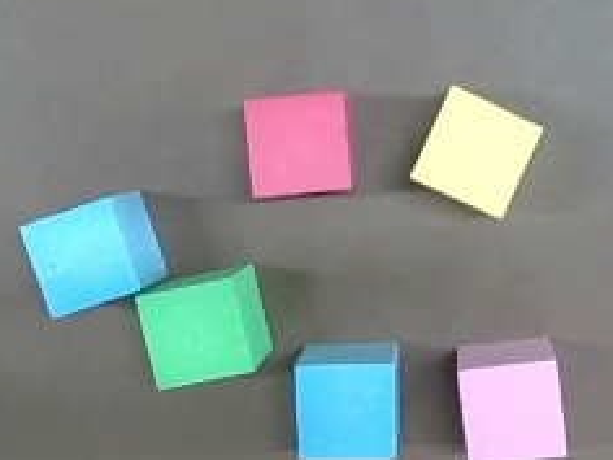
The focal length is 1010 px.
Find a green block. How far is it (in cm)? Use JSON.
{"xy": [203, 320], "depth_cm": 61.1}
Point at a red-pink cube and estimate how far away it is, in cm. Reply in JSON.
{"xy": [294, 131], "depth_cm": 60.2}
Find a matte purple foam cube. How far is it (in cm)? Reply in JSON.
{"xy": [510, 380], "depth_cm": 60.8}
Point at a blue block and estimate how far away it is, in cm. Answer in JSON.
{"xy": [94, 255], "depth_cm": 60.8}
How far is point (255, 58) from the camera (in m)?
0.657
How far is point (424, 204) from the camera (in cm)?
66.0
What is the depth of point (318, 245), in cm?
66.5
